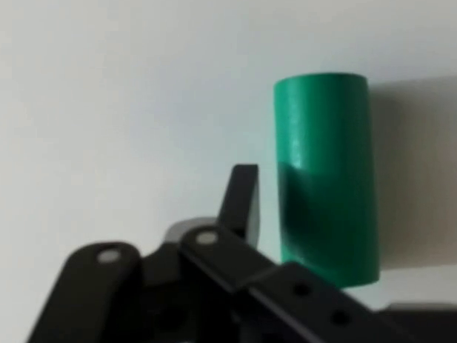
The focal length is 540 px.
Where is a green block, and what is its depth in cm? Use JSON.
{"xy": [321, 153], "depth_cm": 15.1}
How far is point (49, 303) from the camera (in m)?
0.10
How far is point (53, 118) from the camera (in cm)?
18.8
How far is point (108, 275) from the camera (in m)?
0.10
